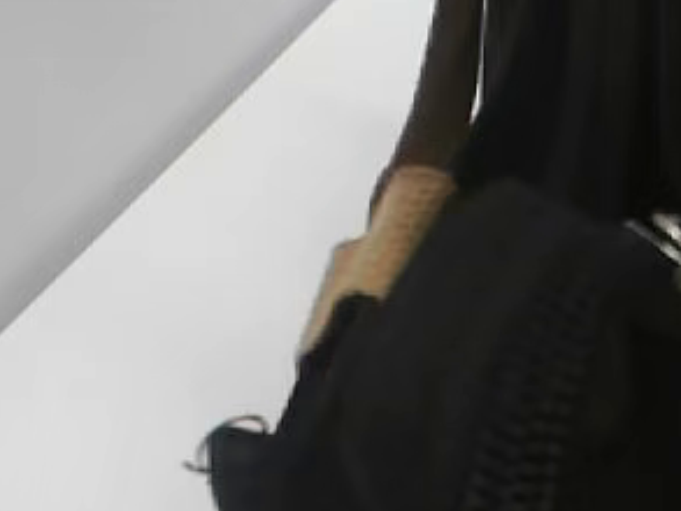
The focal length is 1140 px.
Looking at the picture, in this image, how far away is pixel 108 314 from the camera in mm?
438

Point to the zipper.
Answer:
(521, 435)

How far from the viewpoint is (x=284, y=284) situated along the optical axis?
417mm

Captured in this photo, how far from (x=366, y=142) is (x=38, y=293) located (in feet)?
0.49

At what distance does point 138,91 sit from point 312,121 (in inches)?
2.93

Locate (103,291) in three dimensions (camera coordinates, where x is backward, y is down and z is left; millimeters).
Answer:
(-446, 14, 90)

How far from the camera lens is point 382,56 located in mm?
471

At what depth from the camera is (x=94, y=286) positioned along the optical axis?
450mm

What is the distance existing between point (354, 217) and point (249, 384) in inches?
2.96

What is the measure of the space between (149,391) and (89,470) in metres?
0.03

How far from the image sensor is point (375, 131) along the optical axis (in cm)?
44.7

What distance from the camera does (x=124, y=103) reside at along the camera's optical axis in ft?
1.57

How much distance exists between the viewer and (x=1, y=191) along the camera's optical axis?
0.46m

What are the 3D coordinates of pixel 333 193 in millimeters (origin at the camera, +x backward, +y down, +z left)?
(-436, -23, 2)

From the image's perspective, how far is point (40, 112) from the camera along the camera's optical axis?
17.89 inches
